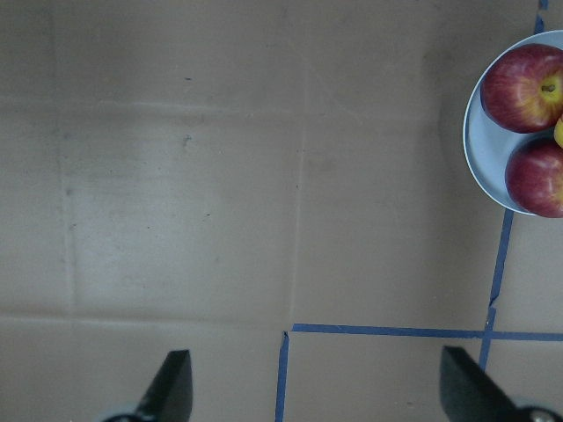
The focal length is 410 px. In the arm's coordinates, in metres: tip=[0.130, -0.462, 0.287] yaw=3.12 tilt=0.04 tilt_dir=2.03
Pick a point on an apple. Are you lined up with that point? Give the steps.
Apple: pixel (522, 83)
Going straight down, the gripper lands at: (290, 227)
Offset right in the image ≈ 0.201 m
Offset up in the image ≈ 0.135 m
Image right, in the arm's axes = (cos(yaw), sin(yaw)) = (cos(3.12), sin(3.12)) = (-1.000, 0.022)
Image up, in the arm's axes = (-sin(yaw), cos(yaw)) = (-0.022, -1.000)
Move = offset right * image right + offset up * image up = 0.201 * (-1.000, 0.022) + 0.135 * (-0.022, -1.000) = (-0.204, -0.131) m
New position = tip + move = (0.130, -0.462) + (-0.204, -0.131) = (-0.074, -0.593) m
Distance to move = sqrt((-0.204)^2 + (-0.131)^2) = 0.242 m
Lined up (within 0.02 m)? 0.242 >= 0.02, so no
